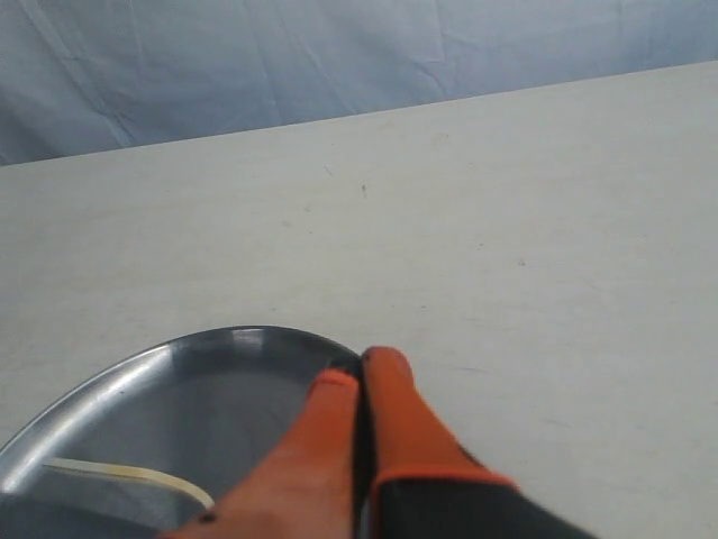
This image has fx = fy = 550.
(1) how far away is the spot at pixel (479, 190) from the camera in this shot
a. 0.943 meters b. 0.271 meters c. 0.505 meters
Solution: c.
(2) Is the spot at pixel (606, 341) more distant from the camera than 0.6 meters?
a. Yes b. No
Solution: b.
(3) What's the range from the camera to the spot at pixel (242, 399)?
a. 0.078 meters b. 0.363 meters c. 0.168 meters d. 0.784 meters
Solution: b.
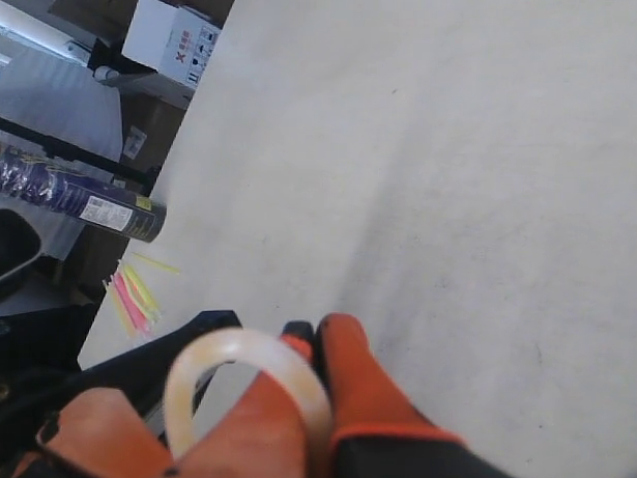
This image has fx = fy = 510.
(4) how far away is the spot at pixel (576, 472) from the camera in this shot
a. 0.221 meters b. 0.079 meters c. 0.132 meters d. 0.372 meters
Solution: a.
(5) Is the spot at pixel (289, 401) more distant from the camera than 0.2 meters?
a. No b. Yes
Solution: a.
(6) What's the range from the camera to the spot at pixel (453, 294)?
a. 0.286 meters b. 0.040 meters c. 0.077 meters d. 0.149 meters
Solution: a.
